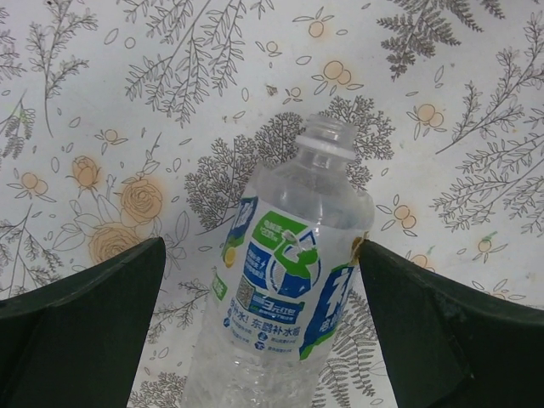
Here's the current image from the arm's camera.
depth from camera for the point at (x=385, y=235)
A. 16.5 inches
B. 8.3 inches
B.
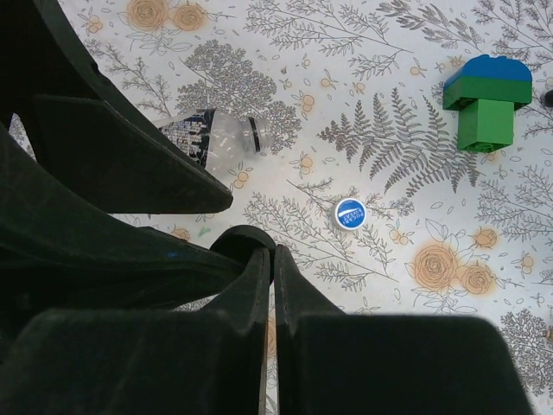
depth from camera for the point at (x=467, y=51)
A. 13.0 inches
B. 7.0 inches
A.
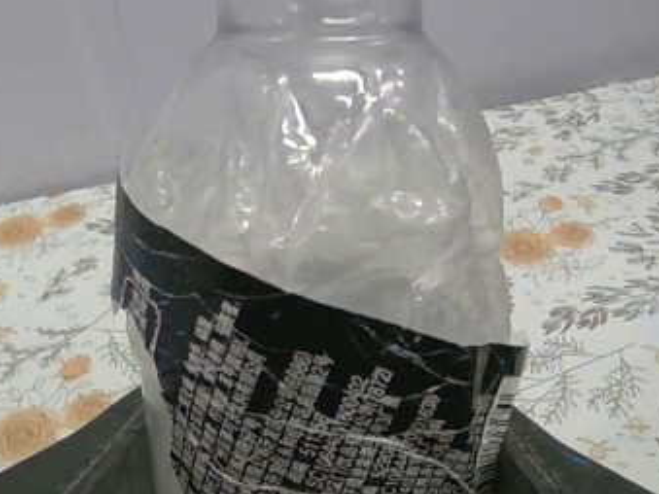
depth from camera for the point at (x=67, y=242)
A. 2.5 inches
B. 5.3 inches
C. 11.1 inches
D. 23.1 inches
D.
